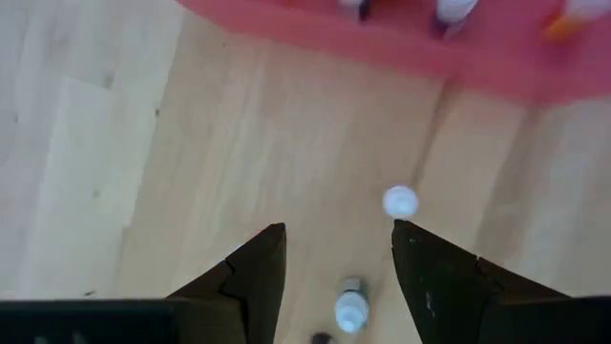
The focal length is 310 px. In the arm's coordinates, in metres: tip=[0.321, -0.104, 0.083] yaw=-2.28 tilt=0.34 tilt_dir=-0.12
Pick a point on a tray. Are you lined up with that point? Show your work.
Tray: at (401, 48)
Going straight down, the gripper lands at: (352, 194)
Error right in the picture ≈ 0.030 m
Error up in the picture ≈ 0.093 m
Picture right, in the arm's axes = (cos(yaw), sin(yaw)) = (cos(-2.28), sin(-2.28)) = (-0.651, -0.759)
Picture up, in the arm's axes = (-sin(yaw), cos(yaw)) = (0.759, -0.651)
Move = error right × picture right + error up × picture up = 0.030 × (-0.651, -0.759) + 0.093 × (0.759, -0.651) = (0.051, -0.083) m
Goal = tip + move = (0.321, -0.104) + (0.051, -0.083) = (0.372, -0.187) m
Length of the move = √(0.051² + (-0.083)²) = 0.097 m
Lined up (within 0.02 m)? 0.097 ≥ 0.02, so no
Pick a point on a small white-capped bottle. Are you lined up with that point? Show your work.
Small white-capped bottle: at (351, 308)
Going straight down, the gripper lands at: (352, 194)
Error right in the picture ≈ 0.001 m
Error up in the picture ≈ -0.065 m
Picture right, in the arm's axes = (cos(yaw), sin(yaw)) = (cos(-2.28), sin(-2.28)) = (-0.651, -0.759)
Picture up, in the arm's axes = (-sin(yaw), cos(yaw)) = (0.759, -0.651)
Move = error right × picture right + error up × picture up = 0.001 × (-0.651, -0.759) + (-0.065) × (0.759, -0.651) = (-0.050, 0.042) m
Goal = tip + move = (0.321, -0.104) + (-0.050, 0.042) = (0.271, -0.062) m
Length of the move = √((-0.050)² + 0.042²) = 0.065 m
Lined up (within 0.02 m)? 0.065 ≥ 0.02, so no
